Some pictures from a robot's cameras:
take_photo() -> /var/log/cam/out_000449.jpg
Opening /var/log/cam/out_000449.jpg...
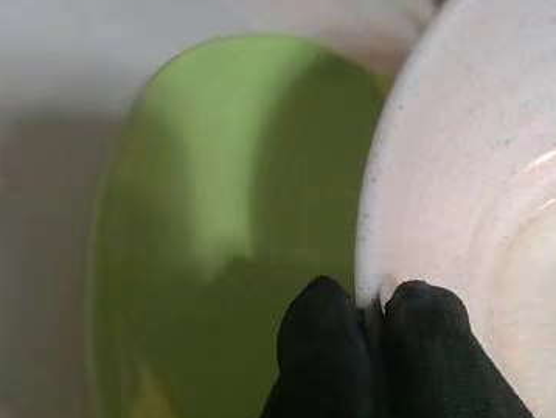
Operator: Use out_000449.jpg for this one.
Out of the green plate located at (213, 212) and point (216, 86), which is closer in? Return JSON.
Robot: {"result": "green plate located at (213, 212)"}
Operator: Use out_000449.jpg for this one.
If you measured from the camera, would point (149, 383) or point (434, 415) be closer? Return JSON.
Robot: {"result": "point (434, 415)"}
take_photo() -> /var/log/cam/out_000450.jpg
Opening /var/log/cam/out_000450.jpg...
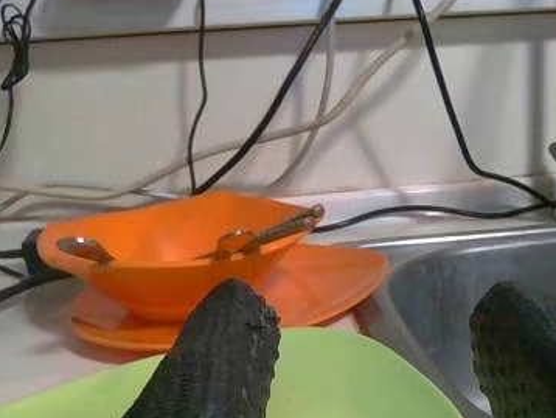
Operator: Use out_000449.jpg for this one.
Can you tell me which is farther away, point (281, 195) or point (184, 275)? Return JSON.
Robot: {"result": "point (281, 195)"}
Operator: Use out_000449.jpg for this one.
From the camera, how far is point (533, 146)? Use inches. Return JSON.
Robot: {"result_in": 5.7}
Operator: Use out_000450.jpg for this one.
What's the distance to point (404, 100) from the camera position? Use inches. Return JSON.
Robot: {"result_in": 24.7}
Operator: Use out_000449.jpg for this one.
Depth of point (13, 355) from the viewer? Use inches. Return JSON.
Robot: {"result_in": 5.1}
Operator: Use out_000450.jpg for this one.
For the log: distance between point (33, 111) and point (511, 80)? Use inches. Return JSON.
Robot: {"result_in": 18.2}
